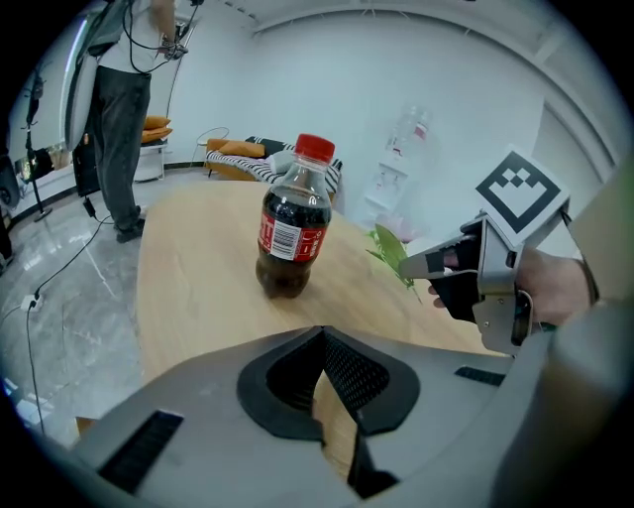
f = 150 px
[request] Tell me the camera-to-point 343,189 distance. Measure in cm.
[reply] 150.9 cm
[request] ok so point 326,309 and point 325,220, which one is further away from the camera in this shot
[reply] Point 326,309
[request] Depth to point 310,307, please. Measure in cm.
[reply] 17.3 cm
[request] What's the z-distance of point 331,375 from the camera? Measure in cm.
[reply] 8.8 cm
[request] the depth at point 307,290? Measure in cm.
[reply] 19.2 cm
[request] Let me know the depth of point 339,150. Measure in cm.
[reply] 136.3 cm
